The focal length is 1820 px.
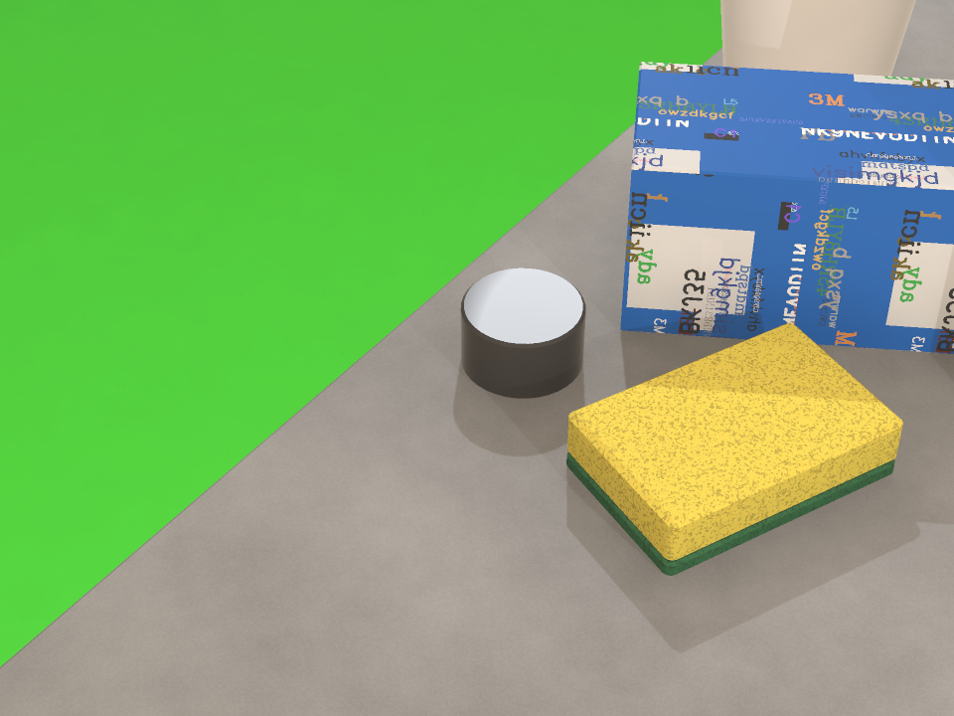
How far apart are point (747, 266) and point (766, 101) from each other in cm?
5.9

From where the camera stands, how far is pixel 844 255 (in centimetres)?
62.2

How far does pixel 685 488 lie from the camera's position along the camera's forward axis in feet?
1.84

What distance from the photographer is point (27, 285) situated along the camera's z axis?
84.85 inches

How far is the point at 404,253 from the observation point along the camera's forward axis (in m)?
2.20

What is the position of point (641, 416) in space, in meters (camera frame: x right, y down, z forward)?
(0.053, 0.019, 0.586)

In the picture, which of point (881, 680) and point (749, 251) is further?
point (749, 251)

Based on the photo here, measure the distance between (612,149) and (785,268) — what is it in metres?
0.14

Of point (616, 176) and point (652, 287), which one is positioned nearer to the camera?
point (652, 287)

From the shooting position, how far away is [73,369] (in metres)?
2.04

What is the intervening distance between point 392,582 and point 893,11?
0.982 feet

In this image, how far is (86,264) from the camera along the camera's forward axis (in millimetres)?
2187

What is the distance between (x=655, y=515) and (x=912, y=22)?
357 mm

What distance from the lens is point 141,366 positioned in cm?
204.7

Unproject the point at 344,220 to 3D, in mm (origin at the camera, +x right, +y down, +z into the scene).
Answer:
(-164, -170, 2254)

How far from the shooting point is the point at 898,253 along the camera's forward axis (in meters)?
0.62

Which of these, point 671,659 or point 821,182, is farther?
point 821,182

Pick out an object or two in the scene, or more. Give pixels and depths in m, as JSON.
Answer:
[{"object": "sponge", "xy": [730, 447], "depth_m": 0.576}]
